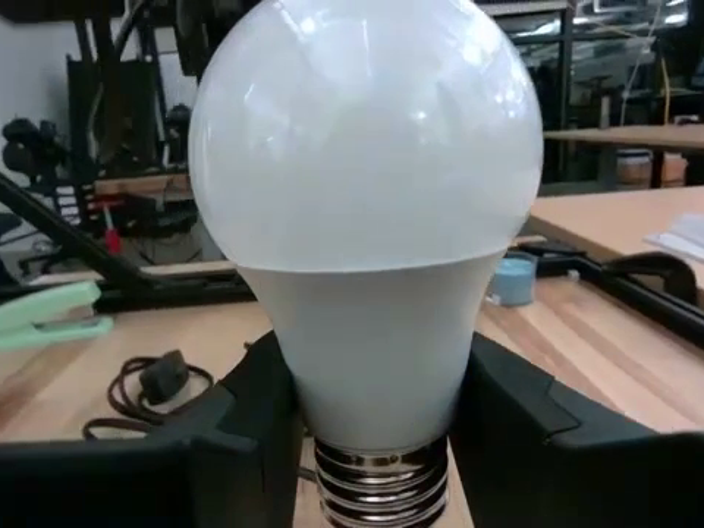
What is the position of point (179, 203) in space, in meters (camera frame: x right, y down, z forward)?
(-0.783, -0.277, 2.137)

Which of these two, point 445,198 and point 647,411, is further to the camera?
point 647,411

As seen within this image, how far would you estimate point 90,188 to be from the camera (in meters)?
1.904

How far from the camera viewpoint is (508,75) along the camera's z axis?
6.9 centimetres

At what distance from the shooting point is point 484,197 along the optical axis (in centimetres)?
6.8

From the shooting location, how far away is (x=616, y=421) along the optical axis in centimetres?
6.4

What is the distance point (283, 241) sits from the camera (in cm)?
6.7

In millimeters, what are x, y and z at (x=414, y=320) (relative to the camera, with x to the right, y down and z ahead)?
(9, 8, 72)

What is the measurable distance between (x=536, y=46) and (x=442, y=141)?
12.789 ft

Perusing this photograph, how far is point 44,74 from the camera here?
3.254 meters

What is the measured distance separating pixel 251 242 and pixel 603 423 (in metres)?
0.054

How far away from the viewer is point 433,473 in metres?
0.089

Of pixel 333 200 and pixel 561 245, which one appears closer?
pixel 333 200

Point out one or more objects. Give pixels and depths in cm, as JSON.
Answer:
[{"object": "bulb", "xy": [365, 191], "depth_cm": 6.3}]

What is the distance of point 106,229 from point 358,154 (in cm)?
210.9

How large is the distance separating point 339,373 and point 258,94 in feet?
0.145

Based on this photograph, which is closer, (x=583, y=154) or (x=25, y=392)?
(x=25, y=392)

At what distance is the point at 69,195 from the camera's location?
1.918 m
